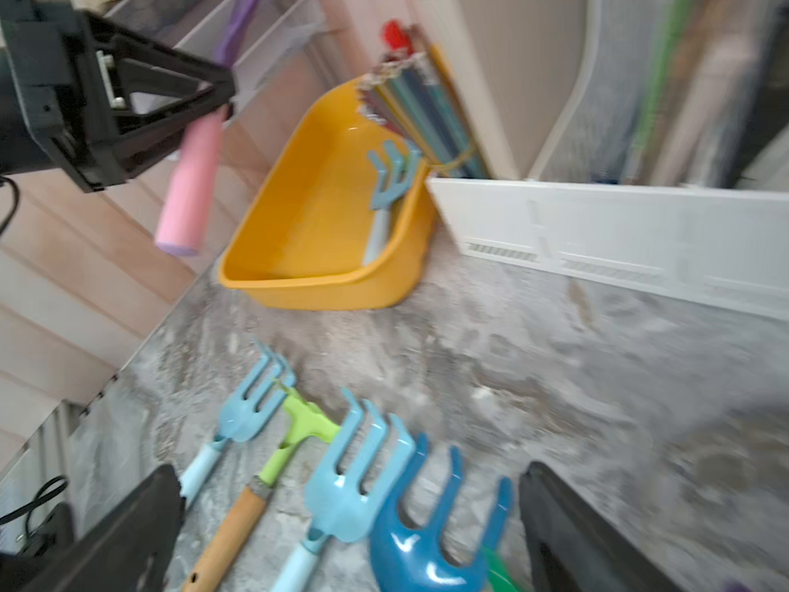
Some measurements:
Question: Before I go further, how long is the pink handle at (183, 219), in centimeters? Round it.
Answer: about 8 cm

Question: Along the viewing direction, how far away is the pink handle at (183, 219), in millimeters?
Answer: about 222 mm

